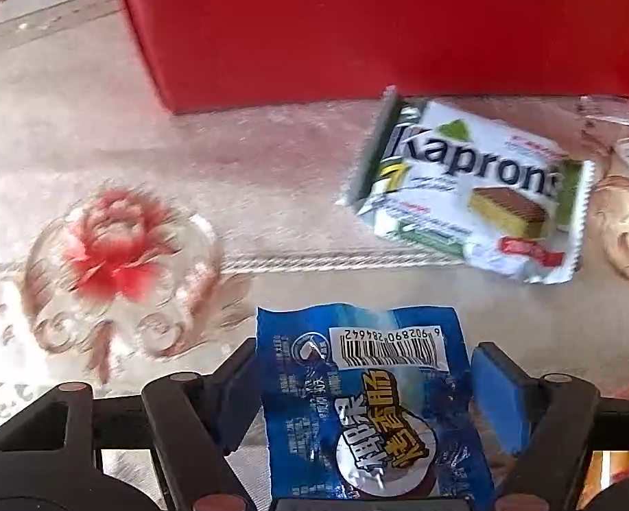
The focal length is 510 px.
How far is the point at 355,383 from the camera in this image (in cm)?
12.8

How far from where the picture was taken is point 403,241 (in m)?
0.182

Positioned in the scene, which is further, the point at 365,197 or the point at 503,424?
the point at 365,197

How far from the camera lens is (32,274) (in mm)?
183

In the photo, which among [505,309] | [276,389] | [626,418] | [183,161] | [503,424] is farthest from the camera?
[183,161]

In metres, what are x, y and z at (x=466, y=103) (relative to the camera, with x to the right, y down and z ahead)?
(0.065, -0.066, 0.209)

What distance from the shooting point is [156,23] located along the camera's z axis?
167 mm

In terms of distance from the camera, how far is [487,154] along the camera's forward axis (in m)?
0.178

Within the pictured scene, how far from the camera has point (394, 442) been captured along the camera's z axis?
0.392ft

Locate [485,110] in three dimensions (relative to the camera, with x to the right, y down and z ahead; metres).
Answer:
(0.073, -0.063, 0.207)

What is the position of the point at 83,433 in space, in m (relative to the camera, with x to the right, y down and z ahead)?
(-0.041, 0.031, 0.079)

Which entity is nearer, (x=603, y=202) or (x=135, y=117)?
(x=603, y=202)

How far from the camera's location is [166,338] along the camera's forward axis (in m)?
0.171

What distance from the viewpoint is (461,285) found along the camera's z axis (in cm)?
17.4

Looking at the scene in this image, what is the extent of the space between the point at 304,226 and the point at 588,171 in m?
0.113

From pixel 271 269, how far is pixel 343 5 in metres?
0.096

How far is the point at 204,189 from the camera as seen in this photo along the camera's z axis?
0.196 m

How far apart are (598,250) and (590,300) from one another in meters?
0.022

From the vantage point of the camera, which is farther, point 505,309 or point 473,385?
point 505,309

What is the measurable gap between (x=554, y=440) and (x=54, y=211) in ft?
0.649

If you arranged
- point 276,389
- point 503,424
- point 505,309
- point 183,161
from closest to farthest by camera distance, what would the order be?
point 503,424
point 276,389
point 505,309
point 183,161

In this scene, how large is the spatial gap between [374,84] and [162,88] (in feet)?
0.290

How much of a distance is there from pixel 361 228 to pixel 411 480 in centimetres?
9.6
